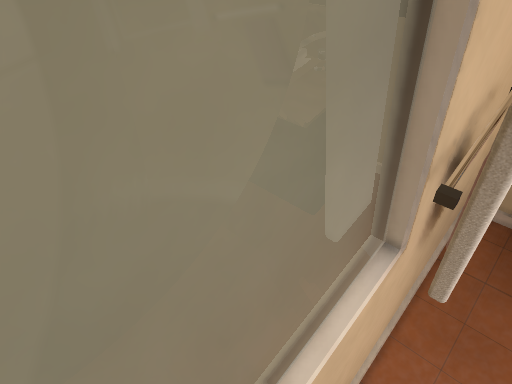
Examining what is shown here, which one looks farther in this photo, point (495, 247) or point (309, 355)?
point (495, 247)

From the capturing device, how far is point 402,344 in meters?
1.851

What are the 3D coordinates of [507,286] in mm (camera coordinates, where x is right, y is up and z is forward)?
(1429, -537, 1981)

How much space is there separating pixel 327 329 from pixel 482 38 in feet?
2.314

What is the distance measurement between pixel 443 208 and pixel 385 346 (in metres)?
0.828

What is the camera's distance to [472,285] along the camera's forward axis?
2013 mm

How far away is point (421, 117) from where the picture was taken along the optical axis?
524mm

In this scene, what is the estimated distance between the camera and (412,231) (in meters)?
1.159

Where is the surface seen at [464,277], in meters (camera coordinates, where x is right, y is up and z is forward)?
(1.228, -0.503, 2.052)

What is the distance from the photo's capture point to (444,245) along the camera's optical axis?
2166mm

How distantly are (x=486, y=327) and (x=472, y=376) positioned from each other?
28.4cm

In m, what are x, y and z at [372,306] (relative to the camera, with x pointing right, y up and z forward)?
(0.398, -0.392, 1.192)

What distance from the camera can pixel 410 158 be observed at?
0.585 metres

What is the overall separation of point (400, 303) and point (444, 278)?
1.318 metres

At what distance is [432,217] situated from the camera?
1.387 m

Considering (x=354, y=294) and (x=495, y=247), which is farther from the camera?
(x=495, y=247)

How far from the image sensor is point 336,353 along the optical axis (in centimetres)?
105.1

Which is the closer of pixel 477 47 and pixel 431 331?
pixel 477 47

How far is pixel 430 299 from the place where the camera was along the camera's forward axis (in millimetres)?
1992

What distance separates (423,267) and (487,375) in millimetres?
577

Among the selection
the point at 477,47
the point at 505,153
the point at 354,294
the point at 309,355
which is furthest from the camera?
the point at 477,47

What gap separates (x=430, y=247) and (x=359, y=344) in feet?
2.497

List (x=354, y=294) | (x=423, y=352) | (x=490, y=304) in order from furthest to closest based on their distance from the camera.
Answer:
1. (x=490, y=304)
2. (x=423, y=352)
3. (x=354, y=294)
